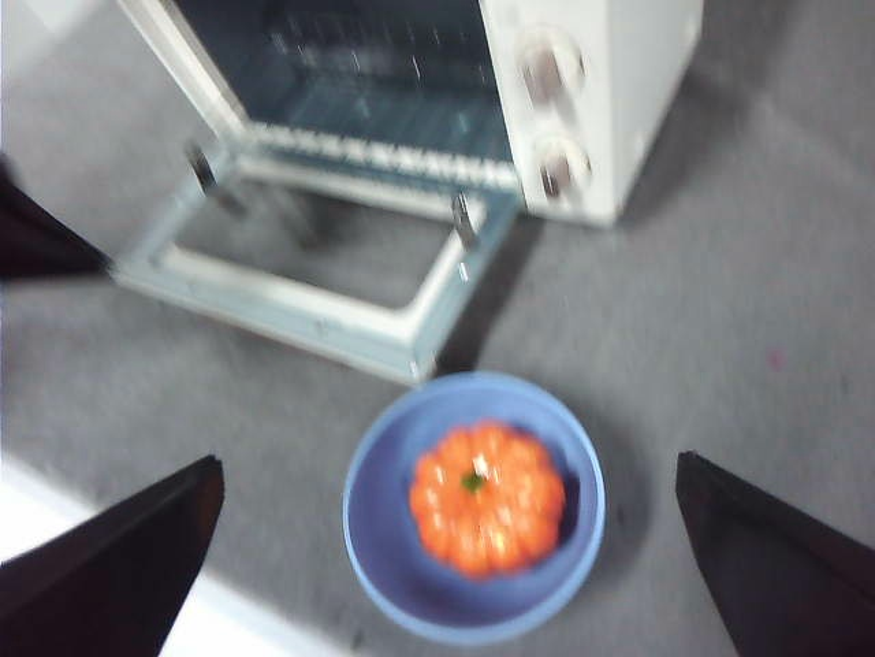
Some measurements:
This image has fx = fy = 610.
**Question:** pumpkin visible? (yes/no)
**Answer:** Yes

